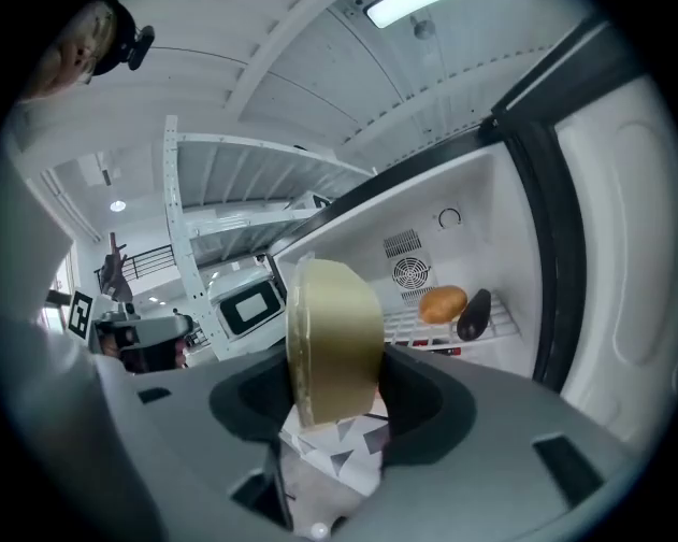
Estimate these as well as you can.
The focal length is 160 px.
Q: Camera distance of point [407, 142]? Use a full sentence.
A: Point [407, 142] appears at a camera distance of 107.9 inches.
Q: How far does the camera sit from point [294, 175]? Use a full sentence.
A: From the viewpoint of this photo, point [294, 175] is 43.0 inches away.
Q: Estimate the camera's range to point [352, 202]. Use a full sentence.
A: From the viewpoint of this photo, point [352, 202] is 7.6 inches away.
Q: Need the farther of point [482, 266] and point [416, 302] from the camera. Use a full sentence.
A: Between point [482, 266] and point [416, 302], the greater distance from the camera belongs to point [416, 302].
Q: Does point [426, 289] appear closer to the camera than point [254, 328] in this picture? Return a boolean.
A: true
Q: Measure point [482, 266] to point [294, 175], straight line. Use a full sentence.
A: The actual distance between point [482, 266] and point [294, 175] is close to 49.3 inches.
Q: Measure the straight-line distance from point [407, 142] to point [416, 302]. Use a full sentence.
A: The direct distance between point [407, 142] and point [416, 302] works out to 152.6 inches.
Q: I'm wondering how far point [426, 289] is from point [352, 202]. Use a full sentence.
A: The direct distance between point [352, 202] and point [426, 289] works out to 11.2 inches.
